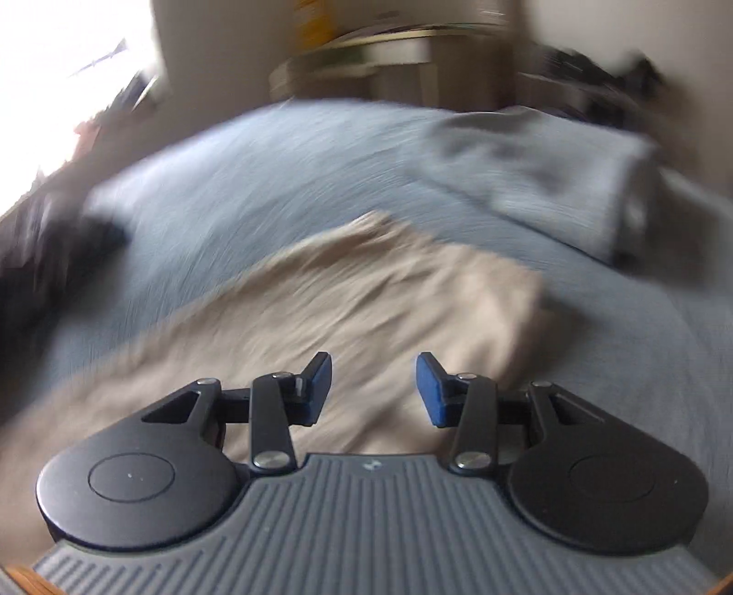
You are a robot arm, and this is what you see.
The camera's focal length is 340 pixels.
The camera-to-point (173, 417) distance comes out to 71 mm.
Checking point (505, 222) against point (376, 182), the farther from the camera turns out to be point (376, 182).
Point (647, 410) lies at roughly 113 mm from the camera.
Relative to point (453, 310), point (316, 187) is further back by 187 mm.
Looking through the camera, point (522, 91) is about 1047 mm away.
